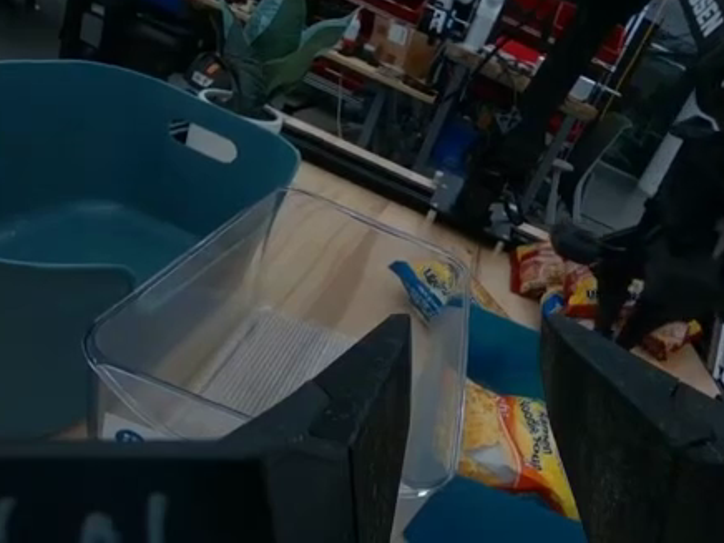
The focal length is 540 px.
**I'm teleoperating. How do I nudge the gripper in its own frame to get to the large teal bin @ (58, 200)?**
31.0 cm to the left, 5.2 cm down, 31.5 cm forward

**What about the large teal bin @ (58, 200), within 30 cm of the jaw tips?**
No

